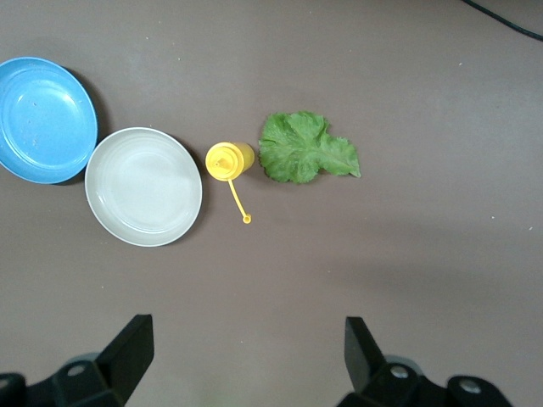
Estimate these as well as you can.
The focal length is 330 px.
Need the closer of the surface at column 27, row 393 and the surface at column 389, row 349 to the camera. -> The surface at column 27, row 393 is closer.
What distance is the surface at column 57, row 92 from the camera at? Use cm. -> 53.3 cm or so.
Estimate depth: the surface at column 377, row 326. Use cm. -> I'd say 58.2 cm.
Which has the lower depth value, the surface at column 134, row 56 or the surface at column 346, row 393? -> The nearer one is the surface at column 134, row 56.
Camera-to-surface at column 356, row 167 range? Use cm. -> 51.9 cm or so.
